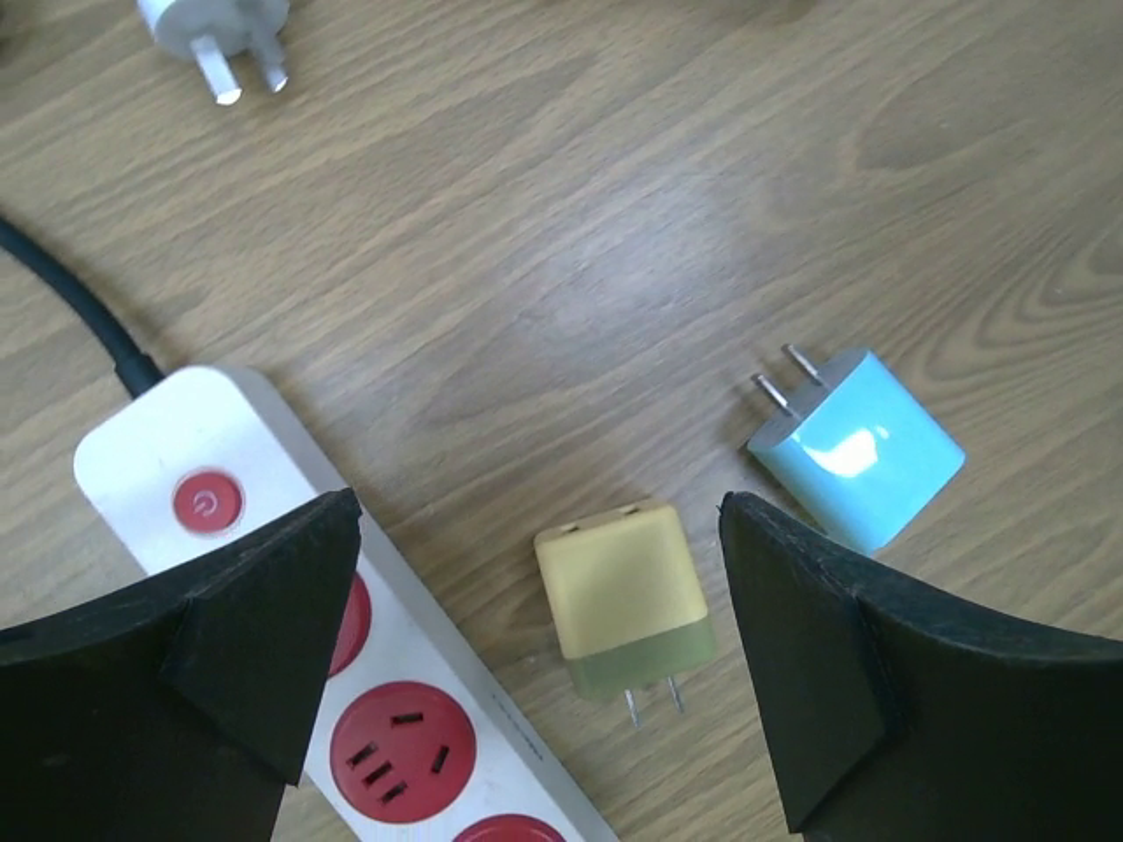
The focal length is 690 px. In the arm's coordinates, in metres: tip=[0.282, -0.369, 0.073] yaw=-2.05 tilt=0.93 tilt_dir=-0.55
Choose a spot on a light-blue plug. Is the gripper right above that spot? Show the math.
Light-blue plug: at (862, 448)
Going straight down, the gripper lands at: (528, 492)
Gap right in the picture: about 0.090 m
Gap up in the picture: about 0.013 m
Picture right, in the arm's axes = (cos(yaw), sin(yaw)) = (cos(-2.05), sin(-2.05)) = (-0.461, -0.887)
Picture up, in the arm's axes = (-sin(yaw), cos(yaw)) = (0.887, -0.461)
Move = gap right * picture right + gap up * picture up = 0.090 * (-0.461, -0.887) + 0.013 * (0.887, -0.461) = (-0.030, -0.086) m
New position = tip + move = (0.282, -0.369) + (-0.030, -0.086) = (0.252, -0.455) m
Distance to move = sqrt((-0.030)^2 + (-0.086)^2) = 0.091 m
Lined up (within 0.02 m)? 0.091 >= 0.02, so no
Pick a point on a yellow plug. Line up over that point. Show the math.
Yellow plug: at (623, 595)
Going straight down, the gripper lands at: (528, 492)
Gap right in the picture: about 0.024 m
Gap up in the picture: about -0.026 m
Picture right, in the arm's axes = (cos(yaw), sin(yaw)) = (cos(-2.05), sin(-2.05)) = (-0.461, -0.887)
Picture up, in the arm's axes = (-sin(yaw), cos(yaw)) = (0.887, -0.461)
Move = gap right * picture right + gap up * picture up = 0.024 * (-0.461, -0.887) + (-0.026) * (0.887, -0.461) = (-0.034, -0.009) m
New position = tip + move = (0.282, -0.369) + (-0.034, -0.009) = (0.248, -0.378) m
Distance to move = sqrt((-0.034)^2 + (-0.009)^2) = 0.035 m
Lined up to begin with (within 0.02 m)? 0.035 >= 0.02, so no
